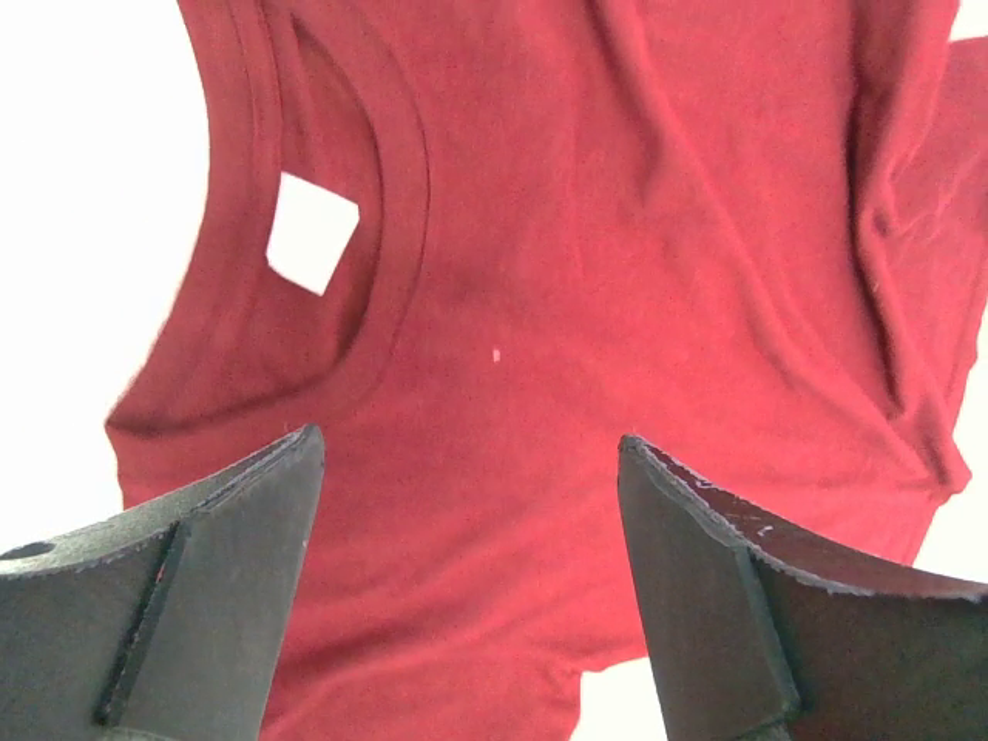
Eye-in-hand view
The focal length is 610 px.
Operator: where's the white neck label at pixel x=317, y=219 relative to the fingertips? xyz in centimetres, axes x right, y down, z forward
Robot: (-6.0, -7.6, 7.7)
